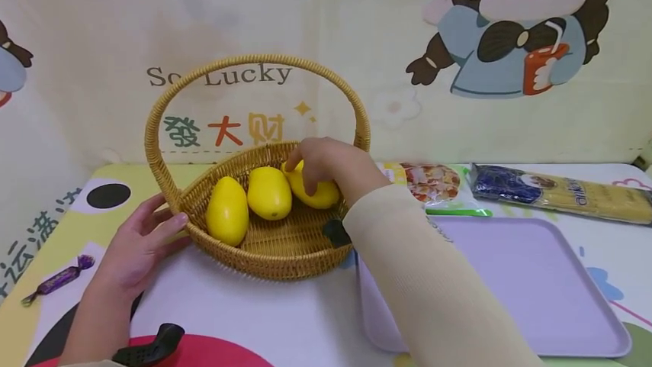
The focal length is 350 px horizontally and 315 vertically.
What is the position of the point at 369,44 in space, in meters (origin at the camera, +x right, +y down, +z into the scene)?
(0.062, -0.227, 0.517)

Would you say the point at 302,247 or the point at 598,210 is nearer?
the point at 302,247

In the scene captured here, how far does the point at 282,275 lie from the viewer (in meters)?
0.46

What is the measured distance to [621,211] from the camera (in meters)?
0.56

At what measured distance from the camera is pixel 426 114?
0.59 m

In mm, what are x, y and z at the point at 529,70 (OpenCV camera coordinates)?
(310, -192, 550)

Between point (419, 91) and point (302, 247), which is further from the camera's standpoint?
point (419, 91)

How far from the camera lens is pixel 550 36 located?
1.697 ft

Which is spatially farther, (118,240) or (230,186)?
(230,186)

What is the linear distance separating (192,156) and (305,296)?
1.158 feet

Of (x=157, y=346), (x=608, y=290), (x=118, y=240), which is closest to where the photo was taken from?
(x=157, y=346)

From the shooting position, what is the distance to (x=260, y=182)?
0.53m

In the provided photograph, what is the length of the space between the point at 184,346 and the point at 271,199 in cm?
22.5

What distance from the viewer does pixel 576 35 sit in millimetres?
523

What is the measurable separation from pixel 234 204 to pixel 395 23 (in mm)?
362

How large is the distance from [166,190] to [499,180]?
1.667ft

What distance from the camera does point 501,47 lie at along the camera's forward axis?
0.52 metres

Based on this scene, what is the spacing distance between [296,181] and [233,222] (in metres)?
0.12

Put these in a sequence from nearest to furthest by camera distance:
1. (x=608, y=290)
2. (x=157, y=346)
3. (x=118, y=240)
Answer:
(x=157, y=346) < (x=118, y=240) < (x=608, y=290)

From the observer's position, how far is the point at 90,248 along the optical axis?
0.49 metres

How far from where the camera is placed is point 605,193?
1.888 ft

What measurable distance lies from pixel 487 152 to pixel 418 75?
211 millimetres

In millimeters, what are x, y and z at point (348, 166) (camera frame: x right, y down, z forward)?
(24, -20, 383)
